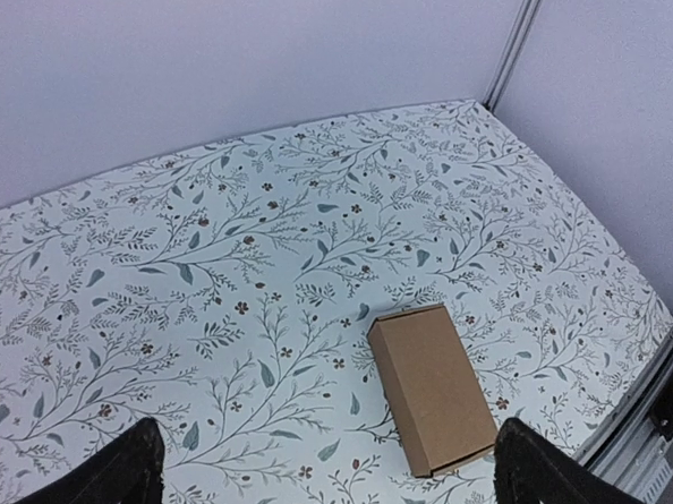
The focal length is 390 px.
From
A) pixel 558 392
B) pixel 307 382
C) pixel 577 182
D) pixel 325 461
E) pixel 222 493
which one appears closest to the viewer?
pixel 222 493

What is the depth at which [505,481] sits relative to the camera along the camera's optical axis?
8.5 cm

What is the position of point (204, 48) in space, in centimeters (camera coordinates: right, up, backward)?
(-19.6, 30.5, -50.0)

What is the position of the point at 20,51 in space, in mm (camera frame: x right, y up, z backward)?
(-417, 266, -344)

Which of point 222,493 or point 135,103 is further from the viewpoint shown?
point 135,103

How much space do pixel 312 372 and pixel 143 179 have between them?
405 millimetres

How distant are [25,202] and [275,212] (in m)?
0.439

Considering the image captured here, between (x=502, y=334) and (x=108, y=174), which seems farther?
(x=108, y=174)

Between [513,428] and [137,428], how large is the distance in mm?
96

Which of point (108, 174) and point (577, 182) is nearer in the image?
point (108, 174)

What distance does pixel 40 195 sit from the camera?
0.513 m

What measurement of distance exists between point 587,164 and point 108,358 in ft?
3.125

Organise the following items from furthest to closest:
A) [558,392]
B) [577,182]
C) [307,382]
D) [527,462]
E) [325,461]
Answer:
1. [577,182]
2. [558,392]
3. [307,382]
4. [325,461]
5. [527,462]

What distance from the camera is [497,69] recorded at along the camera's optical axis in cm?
84.2

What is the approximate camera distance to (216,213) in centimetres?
54.5

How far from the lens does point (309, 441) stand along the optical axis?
14.97 inches

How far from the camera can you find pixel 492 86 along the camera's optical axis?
2.896ft

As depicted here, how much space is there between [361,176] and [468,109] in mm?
406

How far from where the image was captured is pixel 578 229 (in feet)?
2.149

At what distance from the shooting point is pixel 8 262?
43.3 cm

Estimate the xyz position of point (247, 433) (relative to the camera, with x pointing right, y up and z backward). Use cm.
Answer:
(-9.4, -19.4, -37.4)

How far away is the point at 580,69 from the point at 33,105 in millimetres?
1015

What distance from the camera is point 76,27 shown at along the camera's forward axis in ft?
1.216
